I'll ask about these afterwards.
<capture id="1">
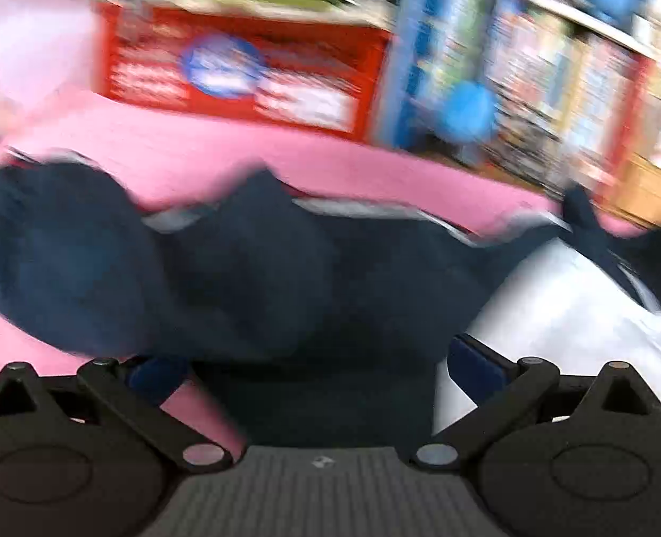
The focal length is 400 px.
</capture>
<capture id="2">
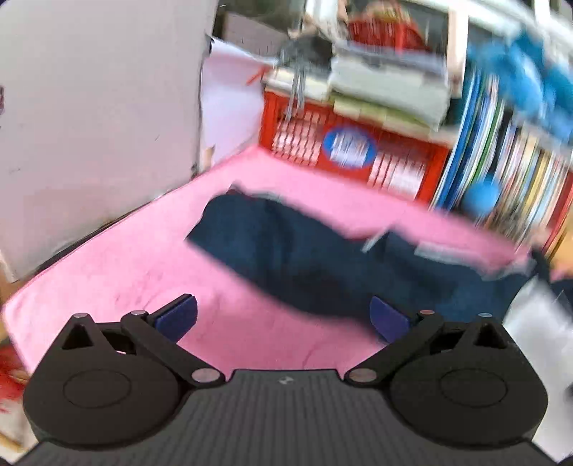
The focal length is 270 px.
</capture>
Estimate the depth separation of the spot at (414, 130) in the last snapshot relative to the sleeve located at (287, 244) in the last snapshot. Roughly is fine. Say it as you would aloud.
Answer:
Seven centimetres.
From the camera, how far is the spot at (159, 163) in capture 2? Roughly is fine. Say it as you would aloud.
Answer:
Thirty-one centimetres.
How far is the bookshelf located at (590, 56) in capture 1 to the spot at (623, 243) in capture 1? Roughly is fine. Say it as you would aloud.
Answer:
Twenty-seven centimetres.
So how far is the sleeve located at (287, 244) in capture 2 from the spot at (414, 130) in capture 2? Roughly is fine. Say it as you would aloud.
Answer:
Twenty-six centimetres.
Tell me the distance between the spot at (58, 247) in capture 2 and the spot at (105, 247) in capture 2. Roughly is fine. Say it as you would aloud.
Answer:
Six centimetres.
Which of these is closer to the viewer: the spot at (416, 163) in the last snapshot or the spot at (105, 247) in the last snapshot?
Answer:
The spot at (105, 247) in the last snapshot.
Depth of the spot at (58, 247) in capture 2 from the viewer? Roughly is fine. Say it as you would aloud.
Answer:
Twenty centimetres.
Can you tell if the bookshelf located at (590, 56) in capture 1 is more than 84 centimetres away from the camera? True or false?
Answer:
False.
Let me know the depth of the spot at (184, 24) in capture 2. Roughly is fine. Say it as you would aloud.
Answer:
Twenty-four centimetres.
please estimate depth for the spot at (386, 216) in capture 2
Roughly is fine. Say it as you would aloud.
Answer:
Thirty-nine centimetres.
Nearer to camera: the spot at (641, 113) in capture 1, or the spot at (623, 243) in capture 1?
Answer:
The spot at (623, 243) in capture 1.
